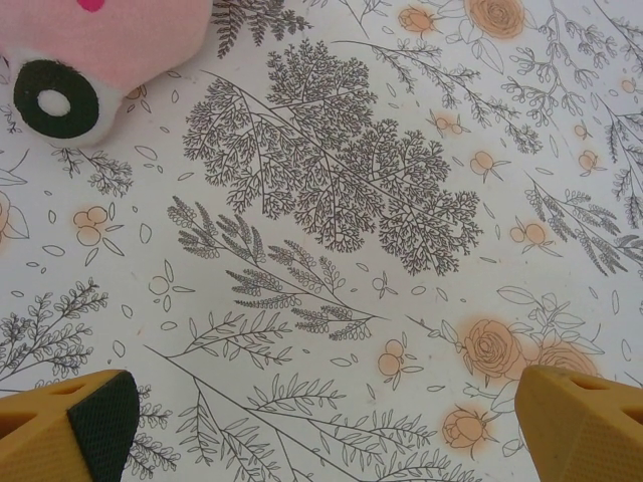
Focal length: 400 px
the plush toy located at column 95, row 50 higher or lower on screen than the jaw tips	higher
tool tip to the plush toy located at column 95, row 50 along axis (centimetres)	8.9
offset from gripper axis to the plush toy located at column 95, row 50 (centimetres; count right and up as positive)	(-8.4, 7.3)
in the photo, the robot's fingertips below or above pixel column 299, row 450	above
